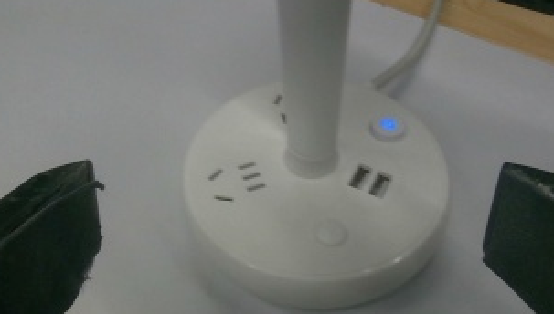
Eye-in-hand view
Question: Would point <158, 307> be more than 7 cm from the camera in this shot?
Answer: yes

Question: How far into the scene is the blue light, counting from the camera?
Answer: 18.6 cm

Question: Find out if point <326, 62> is farther than 20 cm from the camera
Answer: no

Question: Is a plain round button visible?
Answer: yes

Question: Find the thin white pole. Give the pixel, then the depth in cm.
Answer: <311, 46>, 12.6 cm

